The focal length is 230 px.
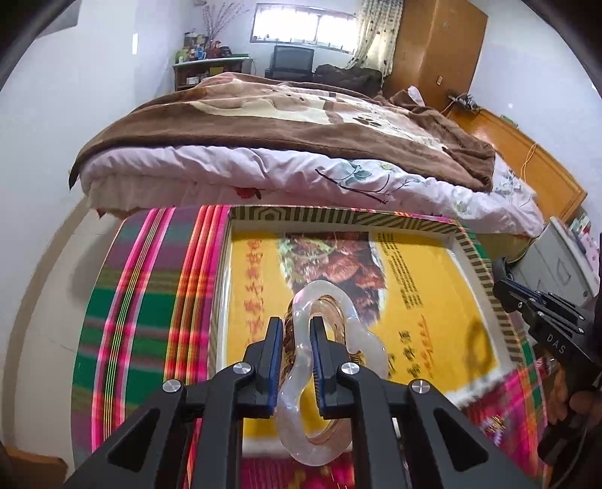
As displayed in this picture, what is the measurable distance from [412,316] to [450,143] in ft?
4.375

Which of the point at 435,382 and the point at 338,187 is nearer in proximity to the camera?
the point at 435,382

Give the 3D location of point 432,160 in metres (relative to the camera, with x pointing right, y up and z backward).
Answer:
(0.520, 0.401, -0.729)

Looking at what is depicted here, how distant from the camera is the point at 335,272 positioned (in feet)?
0.791

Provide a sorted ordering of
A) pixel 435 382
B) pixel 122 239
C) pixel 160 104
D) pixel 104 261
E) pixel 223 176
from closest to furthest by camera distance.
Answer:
pixel 435 382
pixel 104 261
pixel 122 239
pixel 223 176
pixel 160 104

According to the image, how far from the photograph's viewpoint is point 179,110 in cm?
54.1

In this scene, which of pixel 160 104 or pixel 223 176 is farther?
pixel 160 104

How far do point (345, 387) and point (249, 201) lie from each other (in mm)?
535

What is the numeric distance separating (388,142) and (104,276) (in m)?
0.911

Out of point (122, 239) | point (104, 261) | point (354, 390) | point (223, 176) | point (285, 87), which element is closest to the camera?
point (354, 390)

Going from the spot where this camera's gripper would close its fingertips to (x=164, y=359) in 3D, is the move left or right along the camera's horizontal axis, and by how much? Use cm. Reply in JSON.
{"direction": "left", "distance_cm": 11.4}

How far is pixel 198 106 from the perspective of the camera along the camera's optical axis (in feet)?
1.892

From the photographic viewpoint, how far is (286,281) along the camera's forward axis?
8.93 inches

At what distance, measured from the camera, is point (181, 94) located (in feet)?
2.065

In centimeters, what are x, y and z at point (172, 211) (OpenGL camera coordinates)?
(-17.0, 7.1, -27.4)

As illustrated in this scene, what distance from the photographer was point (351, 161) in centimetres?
56.4

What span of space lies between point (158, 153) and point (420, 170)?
0.746 meters

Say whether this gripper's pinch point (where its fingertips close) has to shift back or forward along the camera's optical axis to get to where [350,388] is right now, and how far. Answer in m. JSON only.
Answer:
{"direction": "back", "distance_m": 0.059}

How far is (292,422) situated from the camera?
8.1 cm

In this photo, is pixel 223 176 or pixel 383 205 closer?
pixel 223 176

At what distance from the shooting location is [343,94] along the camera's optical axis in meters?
1.412

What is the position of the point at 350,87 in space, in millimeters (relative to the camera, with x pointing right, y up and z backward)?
(489, 1668, -1684)

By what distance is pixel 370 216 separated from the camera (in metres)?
0.272

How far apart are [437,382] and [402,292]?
0.349 feet

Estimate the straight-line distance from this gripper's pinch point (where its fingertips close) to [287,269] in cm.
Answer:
11.1

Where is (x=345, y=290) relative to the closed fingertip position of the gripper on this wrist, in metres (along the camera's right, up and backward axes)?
(0.048, 0.008, -0.098)

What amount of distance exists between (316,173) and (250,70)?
7.073ft
